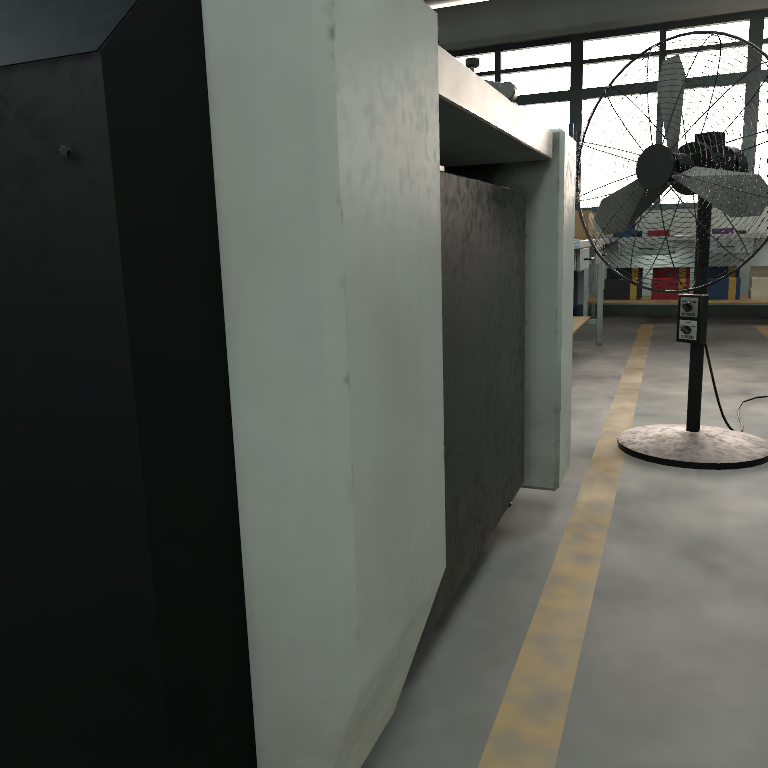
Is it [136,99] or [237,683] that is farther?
[237,683]

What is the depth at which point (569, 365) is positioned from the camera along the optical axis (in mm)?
2203

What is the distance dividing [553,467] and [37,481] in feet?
5.205

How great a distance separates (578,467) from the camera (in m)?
2.647

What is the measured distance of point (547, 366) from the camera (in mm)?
2047

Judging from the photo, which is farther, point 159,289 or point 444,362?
point 444,362

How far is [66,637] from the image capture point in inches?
31.30

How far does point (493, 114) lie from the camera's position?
52.26 inches

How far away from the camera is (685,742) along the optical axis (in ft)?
3.948

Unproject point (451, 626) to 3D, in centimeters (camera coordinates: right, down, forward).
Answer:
(14.7, 53.0, 158.7)

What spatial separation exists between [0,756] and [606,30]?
306.34 inches

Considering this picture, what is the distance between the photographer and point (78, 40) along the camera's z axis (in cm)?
65.2

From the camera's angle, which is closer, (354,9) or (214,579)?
(354,9)

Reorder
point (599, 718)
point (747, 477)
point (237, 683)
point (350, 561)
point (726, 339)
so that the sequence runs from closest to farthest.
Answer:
point (350, 561) → point (237, 683) → point (599, 718) → point (747, 477) → point (726, 339)

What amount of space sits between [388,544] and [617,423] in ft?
8.590

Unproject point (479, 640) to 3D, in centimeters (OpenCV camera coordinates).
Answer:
(20.1, 54.0, 152.8)

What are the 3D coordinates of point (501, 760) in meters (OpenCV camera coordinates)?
(0.190, 0.609, 1.174)

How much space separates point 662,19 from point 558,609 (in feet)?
22.607

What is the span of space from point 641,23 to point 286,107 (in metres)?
7.445

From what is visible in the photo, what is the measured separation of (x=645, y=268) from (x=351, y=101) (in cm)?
718.5

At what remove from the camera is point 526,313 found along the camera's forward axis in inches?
80.33

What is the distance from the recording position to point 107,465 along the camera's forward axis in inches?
28.53

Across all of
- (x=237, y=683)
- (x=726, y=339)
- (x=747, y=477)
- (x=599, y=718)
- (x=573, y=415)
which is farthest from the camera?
(x=726, y=339)
